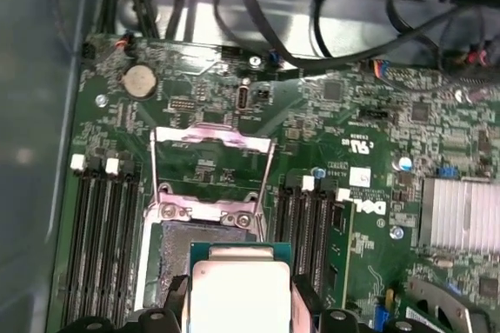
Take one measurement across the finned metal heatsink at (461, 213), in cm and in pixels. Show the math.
Physical size: about 4.2 cm
Endpoints: (459, 249), (464, 181)
Size in the image = sqrt((464 - 459)^2 + (249 - 181)^2) = 68 px
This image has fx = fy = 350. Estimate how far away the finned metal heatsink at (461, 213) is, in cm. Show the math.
Distance from the camera = focal length * physical size / size in the image = 350 * 4.2 / 68 = 21.6 cm
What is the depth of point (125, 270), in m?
0.214
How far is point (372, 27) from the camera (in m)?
0.241
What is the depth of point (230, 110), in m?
0.223
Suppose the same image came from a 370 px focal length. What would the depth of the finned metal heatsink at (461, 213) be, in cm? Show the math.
Distance from the camera = focal length * physical size / size in the image = 370 * 4.2 / 68 = 22.9 cm
